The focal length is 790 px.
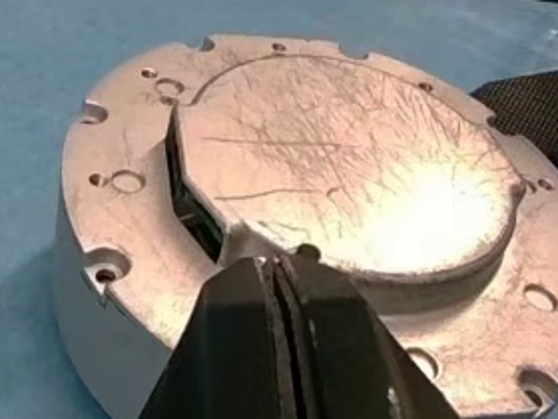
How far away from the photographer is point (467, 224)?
12.2cm

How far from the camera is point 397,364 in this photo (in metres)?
0.07

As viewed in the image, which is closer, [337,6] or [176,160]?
[176,160]

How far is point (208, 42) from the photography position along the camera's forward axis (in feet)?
0.49

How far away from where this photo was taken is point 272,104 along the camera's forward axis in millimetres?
131

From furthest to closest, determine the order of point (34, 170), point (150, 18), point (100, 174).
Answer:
point (150, 18) → point (34, 170) → point (100, 174)

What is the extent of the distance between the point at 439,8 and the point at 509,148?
177mm

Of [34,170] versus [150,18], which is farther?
[150,18]

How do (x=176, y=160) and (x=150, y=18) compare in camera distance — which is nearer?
(x=176, y=160)

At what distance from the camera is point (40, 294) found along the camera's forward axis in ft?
0.47

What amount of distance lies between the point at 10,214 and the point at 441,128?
84 millimetres

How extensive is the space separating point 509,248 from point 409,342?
1.13 inches

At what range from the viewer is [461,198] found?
0.12 metres

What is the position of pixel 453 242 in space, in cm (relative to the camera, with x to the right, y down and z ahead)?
(2.5, 0.5, 11.8)

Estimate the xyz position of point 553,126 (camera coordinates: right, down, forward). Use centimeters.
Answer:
(7.0, -2.1, 20.9)

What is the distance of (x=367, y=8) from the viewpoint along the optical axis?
0.947 feet

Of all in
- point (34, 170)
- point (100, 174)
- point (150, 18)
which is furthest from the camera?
point (150, 18)

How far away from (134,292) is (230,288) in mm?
21

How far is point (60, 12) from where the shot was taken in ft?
0.74

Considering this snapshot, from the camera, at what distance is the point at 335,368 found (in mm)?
72

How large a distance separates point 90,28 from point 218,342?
16.8 cm

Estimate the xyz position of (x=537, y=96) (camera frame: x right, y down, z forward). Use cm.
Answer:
(6.7, -2.9, 21.1)

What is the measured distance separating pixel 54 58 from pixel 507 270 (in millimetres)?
134
